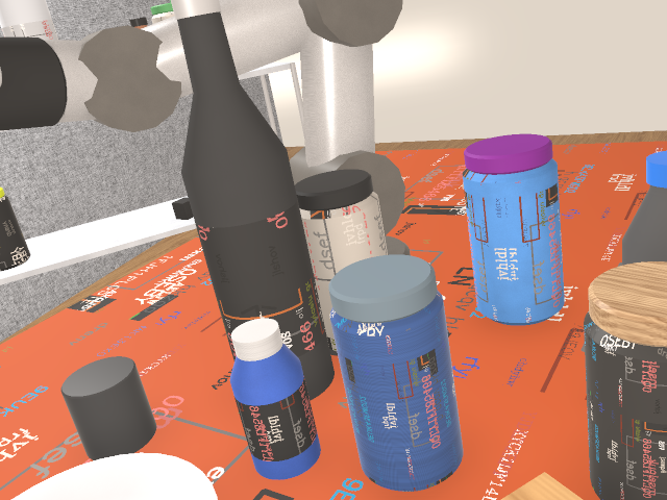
Q: Please estimate how far the cylinder located at column 109, row 407 lies from the jar located at column 515, row 228. [cm]
A: Approximately 32.8 cm.
Q: How far does the spot at column 344, row 376 lie from the point of view of this shot in cm?
A: Roughly 35.9 cm from the viewpoint.
Q: What distance separates the cylinder located at column 109, row 407 from the camera in cm?
A: Its depth is about 44.1 cm.
Q: What distance is the bottle located at column 273, row 401 from the camera at in cm?
A: Its depth is about 38.2 cm.
Q: From where this photo was taken, how far away is the spot at column 100, row 86 in cm?
A: It's roughly 52.7 cm from the lens.
Q: Depth reading at the spot at column 246, row 197 in cm?
A: About 41.5 cm from the camera.
Q: What distance is the jar located at column 515, row 228 from the camera at in cm?
A: Maybe 48.4 cm.
